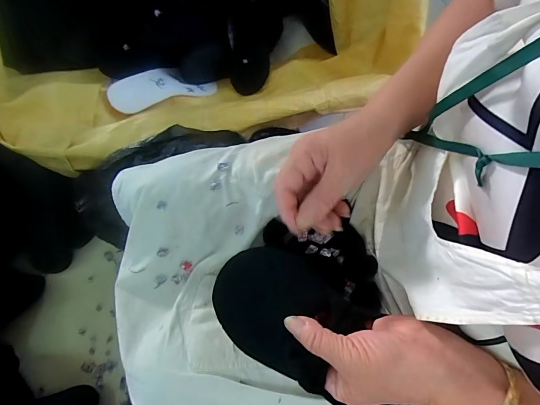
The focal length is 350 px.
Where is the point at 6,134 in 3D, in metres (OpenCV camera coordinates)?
(-0.474, -0.123, 0.623)

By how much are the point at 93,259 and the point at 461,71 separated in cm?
83.3

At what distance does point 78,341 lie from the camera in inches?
30.33

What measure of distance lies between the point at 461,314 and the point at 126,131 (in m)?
0.601

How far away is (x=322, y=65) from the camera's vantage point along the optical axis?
0.830m

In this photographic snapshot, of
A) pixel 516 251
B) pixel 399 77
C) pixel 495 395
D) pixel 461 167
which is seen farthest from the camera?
pixel 399 77

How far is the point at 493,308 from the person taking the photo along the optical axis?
0.208 metres

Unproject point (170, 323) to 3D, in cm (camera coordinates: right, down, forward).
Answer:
(-10.6, 13.0, 37.2)

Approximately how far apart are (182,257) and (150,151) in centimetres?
17.5

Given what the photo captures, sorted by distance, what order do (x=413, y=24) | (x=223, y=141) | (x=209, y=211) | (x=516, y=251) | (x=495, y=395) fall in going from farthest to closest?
(x=413, y=24) > (x=223, y=141) > (x=209, y=211) > (x=495, y=395) > (x=516, y=251)

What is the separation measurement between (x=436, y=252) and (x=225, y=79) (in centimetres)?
77.0

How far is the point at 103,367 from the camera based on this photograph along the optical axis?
752mm

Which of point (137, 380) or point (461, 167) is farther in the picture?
point (137, 380)

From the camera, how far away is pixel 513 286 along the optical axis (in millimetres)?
188

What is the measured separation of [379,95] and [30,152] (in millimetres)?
613

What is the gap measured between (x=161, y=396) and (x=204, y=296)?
106 millimetres

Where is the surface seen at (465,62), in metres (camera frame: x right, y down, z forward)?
(0.135, -0.097, 0.240)

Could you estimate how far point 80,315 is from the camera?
785mm

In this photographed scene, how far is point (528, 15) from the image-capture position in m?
0.197

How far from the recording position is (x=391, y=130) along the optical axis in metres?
0.298

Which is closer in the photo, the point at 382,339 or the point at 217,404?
the point at 382,339

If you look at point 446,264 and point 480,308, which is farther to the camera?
point 446,264

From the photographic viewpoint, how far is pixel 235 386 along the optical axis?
338 mm
